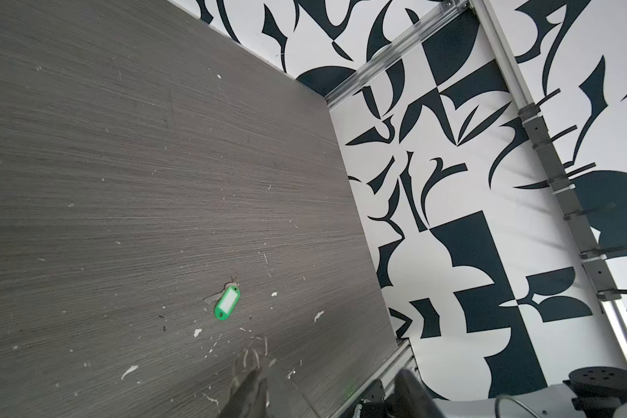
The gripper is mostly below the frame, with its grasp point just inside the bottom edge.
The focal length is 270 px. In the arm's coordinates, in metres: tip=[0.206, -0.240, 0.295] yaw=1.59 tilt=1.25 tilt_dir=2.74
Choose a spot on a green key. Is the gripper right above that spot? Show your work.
Green key: pixel (227, 302)
Going straight down, the gripper lands at: (78, 413)
Error right in the picture: about 0.117 m
Error up in the picture: about 0.124 m
Picture right, in the arm's axes = (cos(yaw), sin(yaw)) = (cos(1.59), sin(1.59)) = (-0.019, 1.000)
Picture up, in the arm's axes = (-sin(yaw), cos(yaw)) = (-1.000, -0.019)
Move = error right * picture right + error up * picture up = 0.117 * (-0.019, 1.000) + 0.124 * (-1.000, -0.019) = (-0.126, 0.115) m
Target = tip + move = (0.206, -0.240) + (-0.126, 0.115) = (0.080, -0.125) m
Distance to move = sqrt((-0.126)^2 + 0.115^2) = 0.171 m
Lined up (within 0.02 m)? 0.171 >= 0.02, so no
